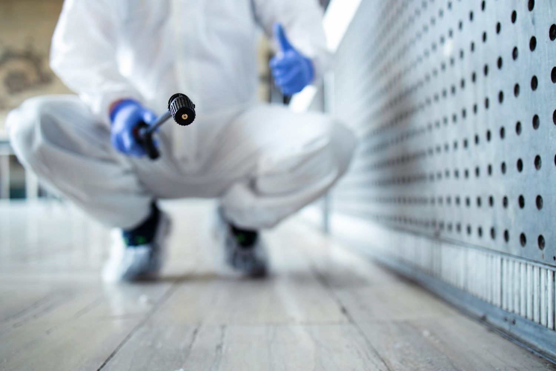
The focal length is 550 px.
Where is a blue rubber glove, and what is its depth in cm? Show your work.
Position in the image: (290, 65)
Endpoints: (275, 23), (298, 91)
Size in pixels = sqrt((298 - 275)^2 + (91 - 23)^2) = 72 px
Physical size: about 14.0 cm
Distance = focal length * physical size / size in pixels = 550 * 14.0 / 72 = 106.9 cm
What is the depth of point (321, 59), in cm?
113.1
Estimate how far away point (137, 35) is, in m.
1.114
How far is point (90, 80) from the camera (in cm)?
98.2
